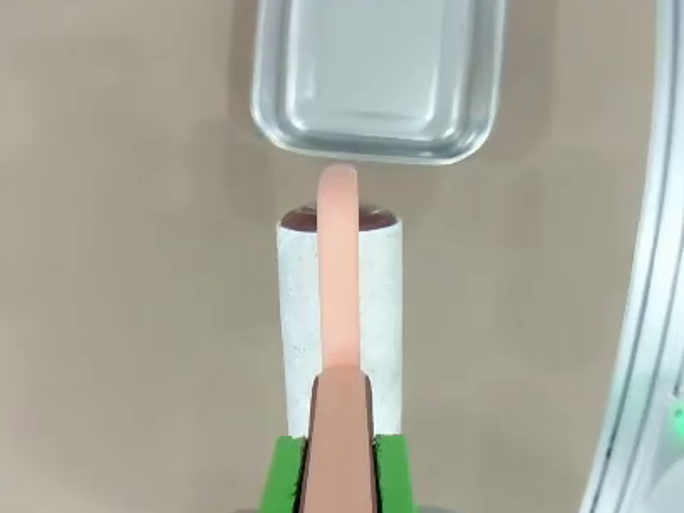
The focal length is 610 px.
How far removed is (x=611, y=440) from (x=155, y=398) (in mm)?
435

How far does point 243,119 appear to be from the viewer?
1.213ft

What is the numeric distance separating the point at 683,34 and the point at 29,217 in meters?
0.57

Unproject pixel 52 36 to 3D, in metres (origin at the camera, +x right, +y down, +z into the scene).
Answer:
(-0.193, -0.153, 0.362)

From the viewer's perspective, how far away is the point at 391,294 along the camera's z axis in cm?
19.3

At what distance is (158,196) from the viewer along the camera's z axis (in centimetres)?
37.9

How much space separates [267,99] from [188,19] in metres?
0.10

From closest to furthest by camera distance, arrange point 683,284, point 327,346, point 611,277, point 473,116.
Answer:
1. point 327,346
2. point 473,116
3. point 611,277
4. point 683,284

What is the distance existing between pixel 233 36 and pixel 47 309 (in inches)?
8.90

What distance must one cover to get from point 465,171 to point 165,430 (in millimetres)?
270

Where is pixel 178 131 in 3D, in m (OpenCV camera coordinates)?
(-0.103, -0.080, 0.372)

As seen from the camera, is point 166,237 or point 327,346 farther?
point 166,237

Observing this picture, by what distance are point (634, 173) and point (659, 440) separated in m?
0.33

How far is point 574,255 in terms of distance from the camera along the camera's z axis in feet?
1.24

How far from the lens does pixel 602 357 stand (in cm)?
38.8

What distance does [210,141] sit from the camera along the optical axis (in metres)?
0.37

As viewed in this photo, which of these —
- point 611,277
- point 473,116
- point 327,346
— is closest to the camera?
point 327,346

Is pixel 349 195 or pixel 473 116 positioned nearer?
pixel 349 195

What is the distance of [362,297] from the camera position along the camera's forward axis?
184mm

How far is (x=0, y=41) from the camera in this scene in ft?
1.19

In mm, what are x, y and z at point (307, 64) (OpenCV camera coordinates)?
(-21, -118, 362)

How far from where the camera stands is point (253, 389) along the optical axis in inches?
15.75

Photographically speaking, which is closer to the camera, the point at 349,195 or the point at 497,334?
the point at 349,195
